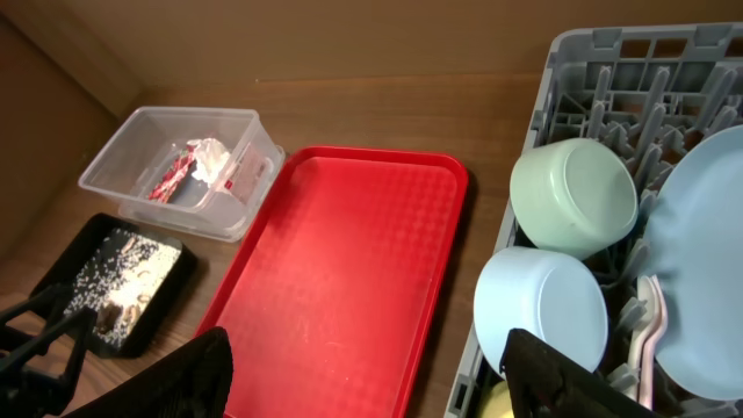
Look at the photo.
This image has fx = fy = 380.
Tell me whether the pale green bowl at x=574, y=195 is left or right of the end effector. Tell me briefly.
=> Hmm, right.
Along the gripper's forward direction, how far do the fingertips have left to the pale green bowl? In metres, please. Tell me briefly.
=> Estimated 0.221 meters.
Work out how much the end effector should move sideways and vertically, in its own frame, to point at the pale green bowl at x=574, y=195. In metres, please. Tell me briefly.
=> Shift 0.172 meters right and 0.050 meters down.
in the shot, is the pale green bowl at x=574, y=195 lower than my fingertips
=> No.
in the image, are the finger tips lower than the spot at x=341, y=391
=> No.
